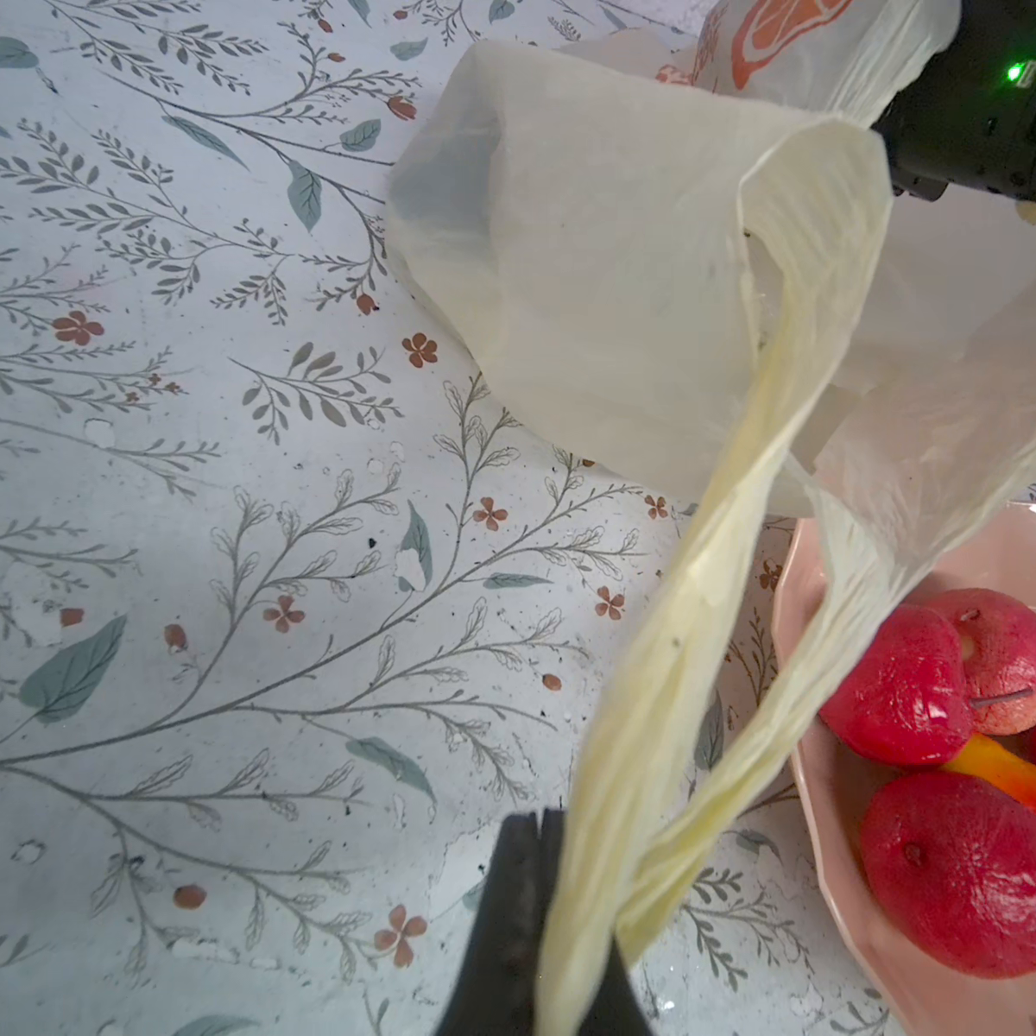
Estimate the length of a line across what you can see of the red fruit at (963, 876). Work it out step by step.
Real size ≈ 5.7 cm
Edges: (915, 944), (1017, 803)
Size in pixels = √((1017 - 915)² + (944 - 803)²) = 174 px
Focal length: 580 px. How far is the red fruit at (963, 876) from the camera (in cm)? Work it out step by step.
Distance = focal length × real size / size in pixels = 580 × 5.7 / 174 = 19.0 cm
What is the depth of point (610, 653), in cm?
24.1
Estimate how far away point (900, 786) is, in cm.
22.0
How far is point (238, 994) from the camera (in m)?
0.164
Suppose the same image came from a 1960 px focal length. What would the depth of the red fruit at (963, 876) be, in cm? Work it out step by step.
Distance = focal length × real size / size in pixels = 1960 × 5.7 / 174 = 64.2 cm
